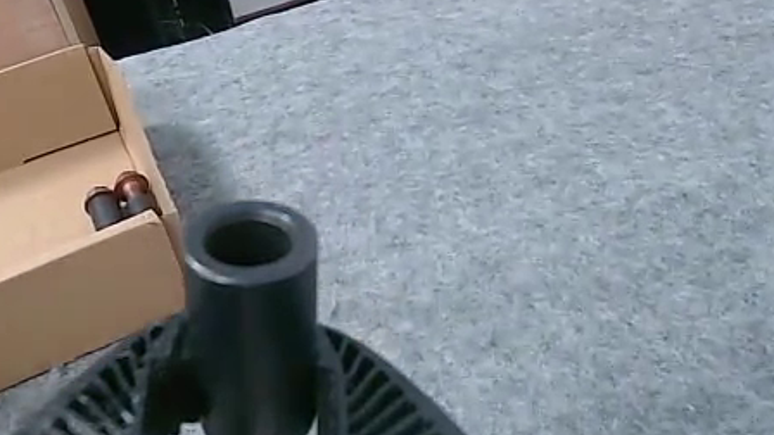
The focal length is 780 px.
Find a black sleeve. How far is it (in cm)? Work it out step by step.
Pixel: (251, 299)
Edges: (189, 328), (315, 328)
Apparent size = 315 - 189 = 126 px
Real size ≈ 1.9 cm
Distance from the camera = focal length × real size / apparent size = 780 × 1.9 / 126 = 11.8 cm
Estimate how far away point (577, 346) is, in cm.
34.2
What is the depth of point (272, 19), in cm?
58.9
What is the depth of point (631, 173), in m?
0.411
